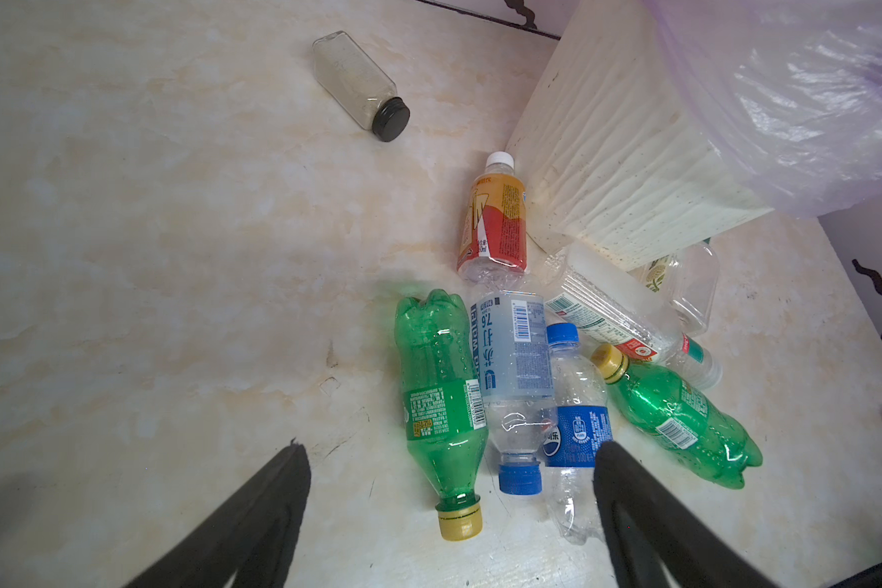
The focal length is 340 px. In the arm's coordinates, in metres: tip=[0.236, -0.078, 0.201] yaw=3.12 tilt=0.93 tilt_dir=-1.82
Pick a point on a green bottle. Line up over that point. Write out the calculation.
Green bottle: at (444, 416)
Where the gripper would land: (378, 450)
Error right in the picture ≈ 0.036 m
Error up in the picture ≈ 0.020 m
Picture right, in the arm's axes = (cos(yaw), sin(yaw)) = (cos(3.12), sin(3.12)) = (-1.000, 0.022)
Picture up, in the arm's axes = (-sin(yaw), cos(yaw)) = (-0.022, -1.000)
Move = error right * picture right + error up * picture up = 0.036 * (-1.000, 0.022) + 0.020 * (-0.022, -1.000) = (-0.036, -0.019) m
Target = tip + move = (0.236, -0.078) + (-0.036, -0.019) = (0.200, -0.097) m
Length of the move = sqrt((-0.036)^2 + (-0.019)^2) = 0.041 m
Already lined up (within 0.02 m)? 0.041 >= 0.02, so no
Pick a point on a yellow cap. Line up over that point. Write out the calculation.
Yellow cap: at (461, 524)
Where the gripper would land: (378, 450)
Error right in the picture ≈ 0.052 m
Error up in the picture ≈ -0.041 m
Picture right, in the arm's axes = (cos(yaw), sin(yaw)) = (cos(3.12), sin(3.12)) = (-1.000, 0.022)
Picture up, in the arm's axes = (-sin(yaw), cos(yaw)) = (-0.022, -1.000)
Move = error right * picture right + error up * picture up = 0.052 * (-1.000, 0.022) + (-0.041) * (-0.022, -1.000) = (-0.051, 0.042) m
Target = tip + move = (0.236, -0.078) + (-0.051, 0.042) = (0.185, -0.036) m
Length of the move = sqrt((-0.051)^2 + 0.042^2) = 0.066 m
Already lined up (within 0.02 m)? 0.066 >= 0.02, so no
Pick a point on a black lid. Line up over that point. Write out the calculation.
Black lid: at (391, 118)
Where the gripper would land: (378, 450)
Error right in the picture ≈ -0.014 m, after correcting for the viewing angle (in raw pixels, the point is right of the landing spot)
Error up in the picture ≈ 0.282 m
Picture right, in the arm's axes = (cos(yaw), sin(yaw)) = (cos(3.12), sin(3.12)) = (-1.000, 0.022)
Picture up, in the arm's axes = (-sin(yaw), cos(yaw)) = (-0.022, -1.000)
Move = error right * picture right + error up * picture up = -0.014 * (-1.000, 0.022) + 0.282 * (-0.022, -1.000) = (0.008, -0.282) m
Target = tip + move = (0.236, -0.078) + (0.008, -0.282) = (0.244, -0.360) m
Length of the move = sqrt(0.008^2 + (-0.282)^2) = 0.282 m
Already lined up (within 0.02 m)? 0.282 >= 0.02, so no
